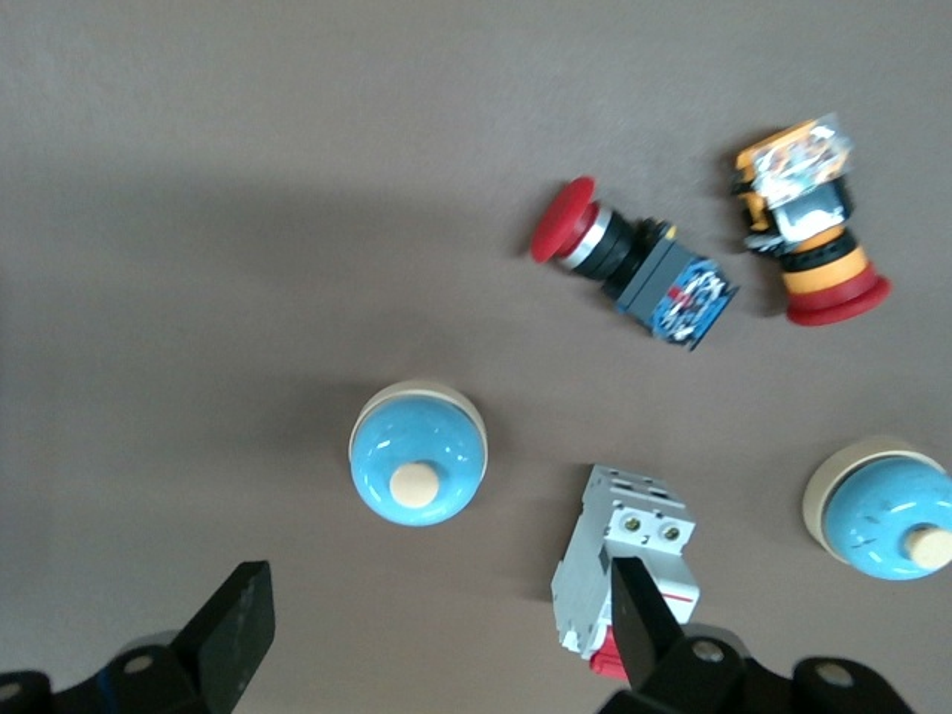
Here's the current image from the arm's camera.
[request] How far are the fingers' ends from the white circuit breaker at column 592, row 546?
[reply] That's about 111 mm.
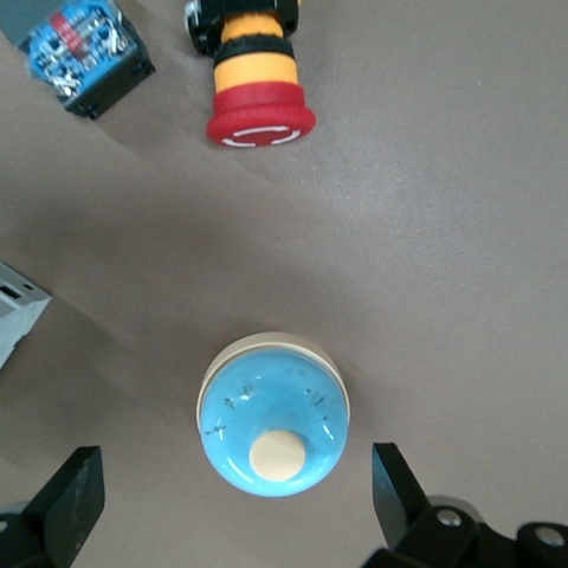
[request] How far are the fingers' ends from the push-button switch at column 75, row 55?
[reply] That's about 145 mm.
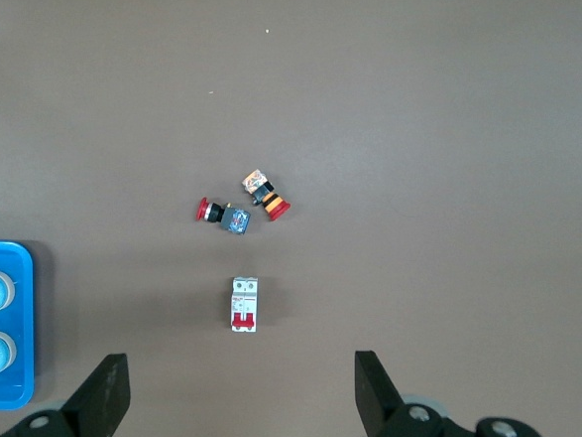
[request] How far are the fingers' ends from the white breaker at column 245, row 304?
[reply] That's about 390 mm.
